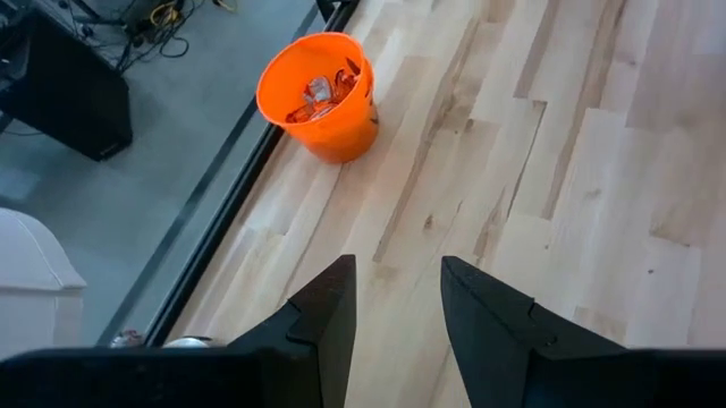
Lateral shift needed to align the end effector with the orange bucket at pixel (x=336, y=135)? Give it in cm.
Left by 4.8 centimeters.
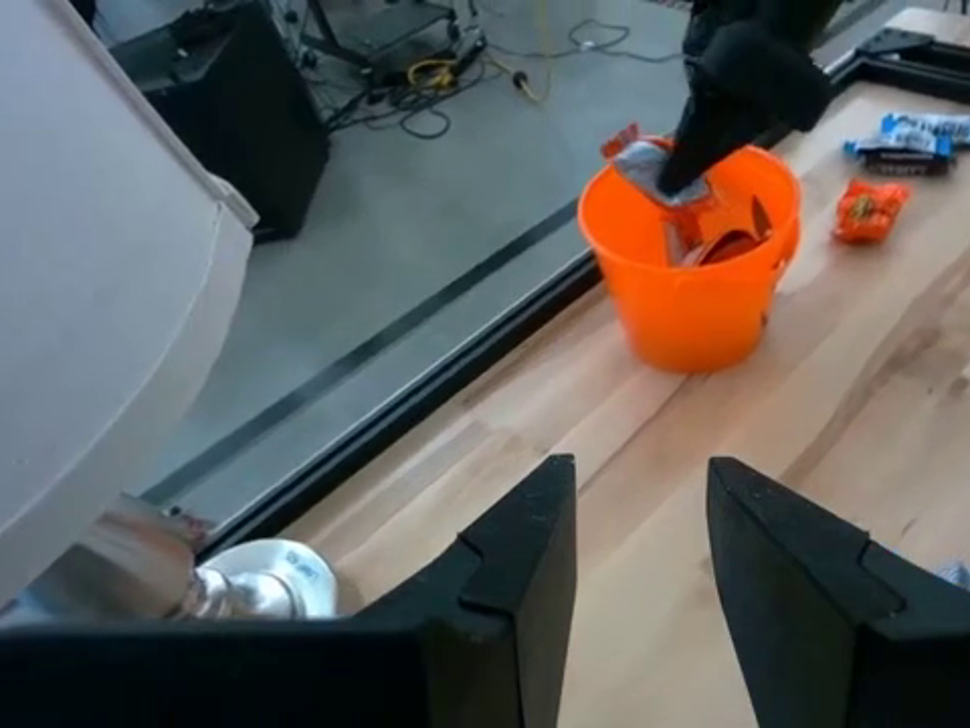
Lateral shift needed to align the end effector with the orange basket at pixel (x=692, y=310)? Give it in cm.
Right by 5.8 centimeters.
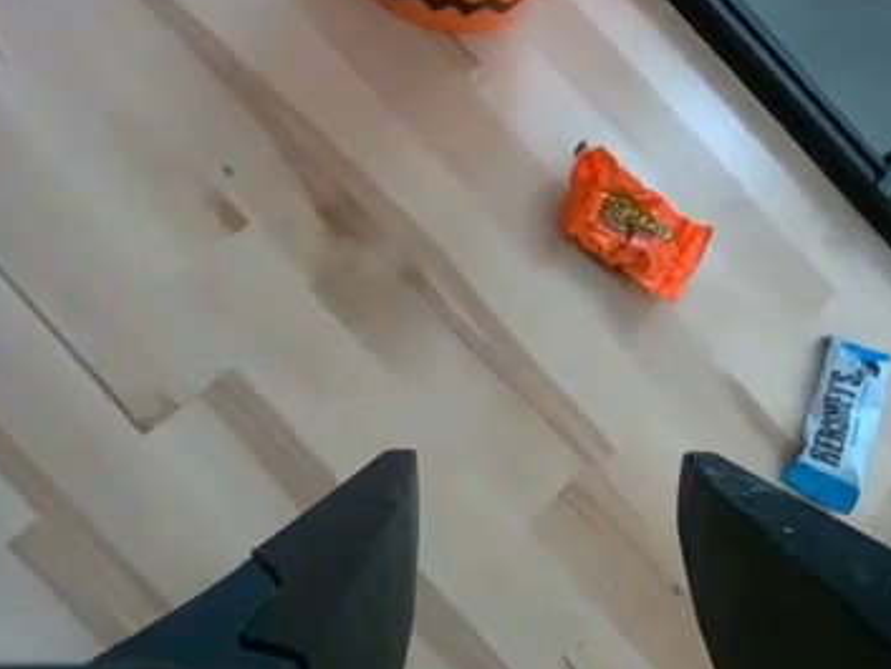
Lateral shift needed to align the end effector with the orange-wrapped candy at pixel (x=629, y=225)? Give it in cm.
Right by 5.4 centimeters.
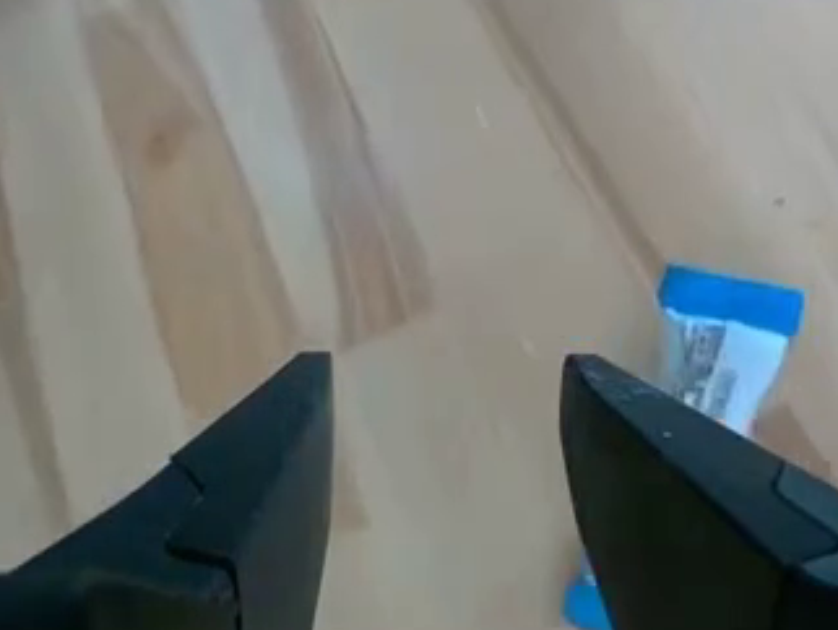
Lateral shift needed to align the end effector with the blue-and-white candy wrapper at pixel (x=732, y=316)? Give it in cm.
Right by 7.4 centimeters.
